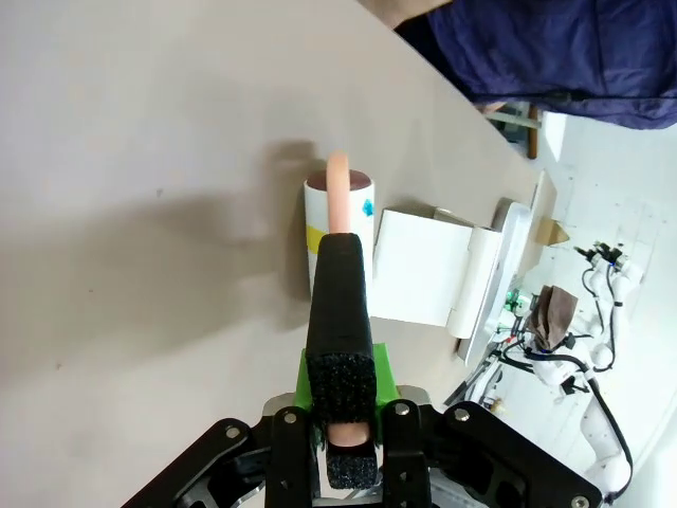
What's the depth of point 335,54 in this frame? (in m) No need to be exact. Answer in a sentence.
The range from the camera to point 335,54 is 0.2 meters.
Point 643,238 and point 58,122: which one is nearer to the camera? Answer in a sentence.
Between point 643,238 and point 58,122, the lens is nearest to point 58,122.
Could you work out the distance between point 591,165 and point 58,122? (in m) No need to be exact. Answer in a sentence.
The straight-line distance between point 591,165 and point 58,122 is 4.2 meters.
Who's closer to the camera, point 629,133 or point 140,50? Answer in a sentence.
Of the two, point 629,133 and point 140,50, the one nearest the camera is point 140,50.
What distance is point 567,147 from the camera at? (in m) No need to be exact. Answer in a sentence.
Measured from the camera, point 567,147 is 3.4 meters away.
